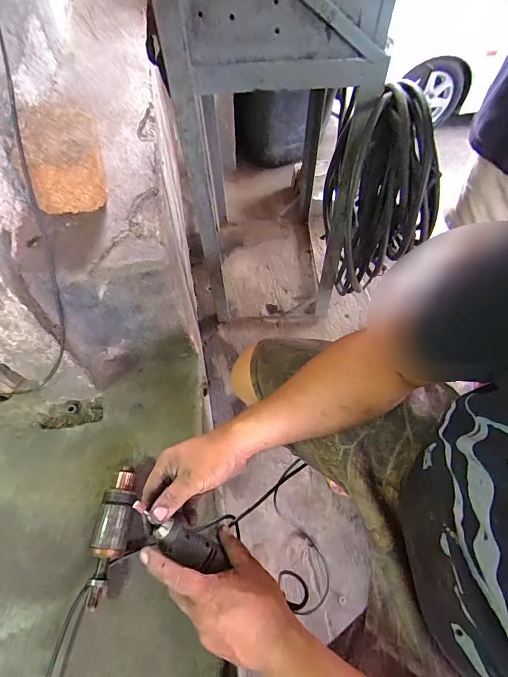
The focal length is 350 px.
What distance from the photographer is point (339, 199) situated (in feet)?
2.423

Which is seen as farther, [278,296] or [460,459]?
[278,296]

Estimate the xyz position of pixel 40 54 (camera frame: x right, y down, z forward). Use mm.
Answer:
(-396, -525, 653)

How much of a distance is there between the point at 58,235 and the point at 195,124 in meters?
0.287

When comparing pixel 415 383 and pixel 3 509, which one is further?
pixel 3 509

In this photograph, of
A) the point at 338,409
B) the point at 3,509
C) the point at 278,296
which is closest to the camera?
the point at 338,409

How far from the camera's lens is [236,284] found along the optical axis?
43.92 inches

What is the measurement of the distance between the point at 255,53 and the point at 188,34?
0.098 m

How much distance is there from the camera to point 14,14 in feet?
1.888

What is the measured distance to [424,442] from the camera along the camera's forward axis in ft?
1.564

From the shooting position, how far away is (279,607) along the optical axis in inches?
15.03

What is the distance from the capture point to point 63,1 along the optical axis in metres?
0.838

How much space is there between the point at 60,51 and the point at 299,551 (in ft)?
3.890

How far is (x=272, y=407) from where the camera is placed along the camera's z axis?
0.450m

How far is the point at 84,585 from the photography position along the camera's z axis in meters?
0.520

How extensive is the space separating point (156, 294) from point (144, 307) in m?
0.039

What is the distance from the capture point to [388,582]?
417mm

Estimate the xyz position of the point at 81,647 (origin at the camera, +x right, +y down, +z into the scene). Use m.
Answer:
(-0.236, 0.423, 0.483)

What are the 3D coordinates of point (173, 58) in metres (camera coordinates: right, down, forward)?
(-0.111, -0.385, 0.486)

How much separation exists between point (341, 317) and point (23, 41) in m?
0.939

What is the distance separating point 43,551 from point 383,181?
85.5 centimetres

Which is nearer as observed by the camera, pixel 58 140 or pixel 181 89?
pixel 58 140

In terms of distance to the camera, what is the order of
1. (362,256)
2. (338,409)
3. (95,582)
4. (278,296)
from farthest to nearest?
(278,296) → (362,256) → (95,582) → (338,409)
